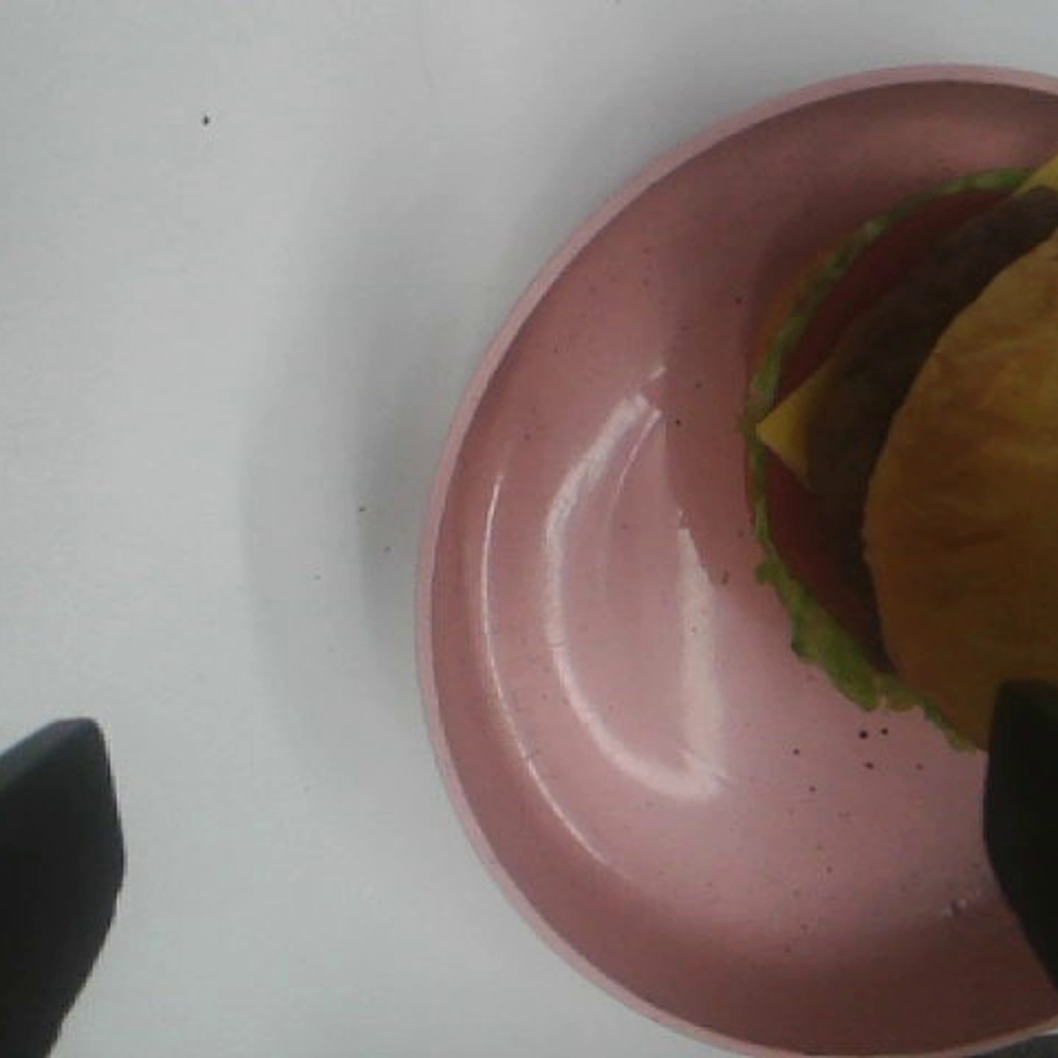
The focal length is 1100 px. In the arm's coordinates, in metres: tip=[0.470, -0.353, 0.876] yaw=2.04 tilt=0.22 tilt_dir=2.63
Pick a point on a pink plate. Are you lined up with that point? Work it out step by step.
Pink plate: at (748, 849)
Where the gripper would land: (434, 533)
Gap right in the picture ~ 0.070 m
Gap up in the picture ~ -0.078 m
Picture right, in the arm's axes = (cos(yaw), sin(yaw)) = (cos(2.04), sin(2.04)) = (-0.452, 0.892)
Picture up, in the arm's axes = (-sin(yaw), cos(yaw)) = (-0.892, -0.452)
Move = gap right * picture right + gap up * picture up = 0.070 * (-0.452, 0.892) + (-0.078) * (-0.892, -0.452) = (0.038, 0.098) m
Target = tip + move = (0.470, -0.353) + (0.038, 0.098) = (0.508, -0.255) m
Length of the move = sqrt(0.038**2 + 0.098**2) = 0.105 m
Lined up (within 0.02 m)? 0.105 >= 0.02, so no
